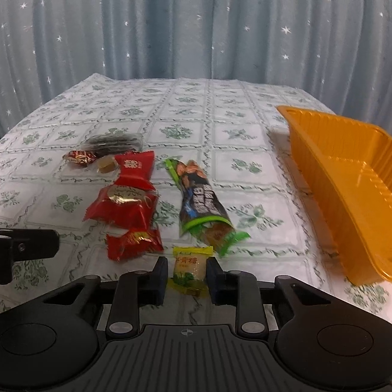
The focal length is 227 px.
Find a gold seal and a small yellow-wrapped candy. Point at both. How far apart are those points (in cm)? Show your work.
Gold seal: at (124, 205), depth ≈ 19.0 cm
Small yellow-wrapped candy: at (189, 268), depth ≈ 13.9 cm
Gap in the image plane ≈ 6.8 cm
Depth gap = 19.0 - 13.9 = 5.1 cm
Straight-line distance = sqrt(gap in the image plane^2 + depth gap^2) = sqrt(6.8^2 + 5.1^2) = 8.5 cm
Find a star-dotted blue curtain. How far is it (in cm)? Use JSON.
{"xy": [187, 39], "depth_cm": 58.3}
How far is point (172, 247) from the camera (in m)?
0.188
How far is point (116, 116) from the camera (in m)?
0.401
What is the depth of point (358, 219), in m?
0.119
